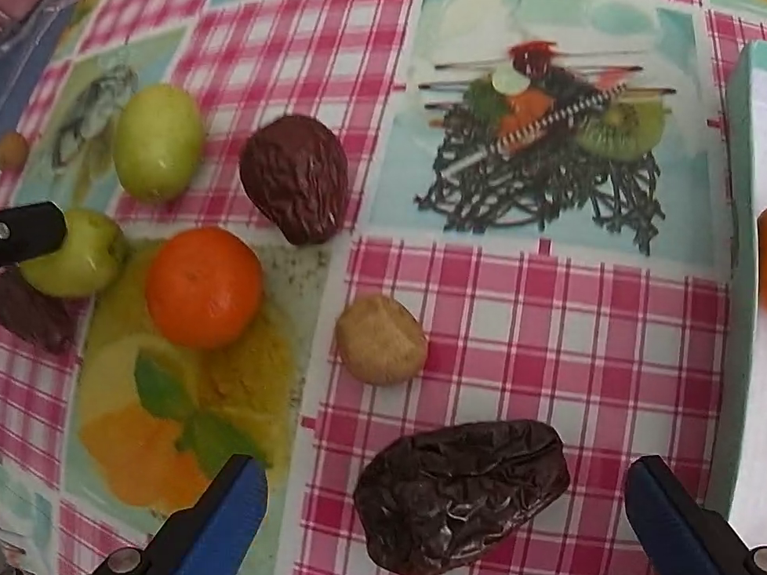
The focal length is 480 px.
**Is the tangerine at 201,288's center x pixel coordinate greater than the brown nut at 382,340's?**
no

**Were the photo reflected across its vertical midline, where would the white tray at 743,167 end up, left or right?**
left

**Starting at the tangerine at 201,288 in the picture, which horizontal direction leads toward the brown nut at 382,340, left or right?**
right

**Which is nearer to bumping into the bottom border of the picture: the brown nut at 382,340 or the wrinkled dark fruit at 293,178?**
the brown nut

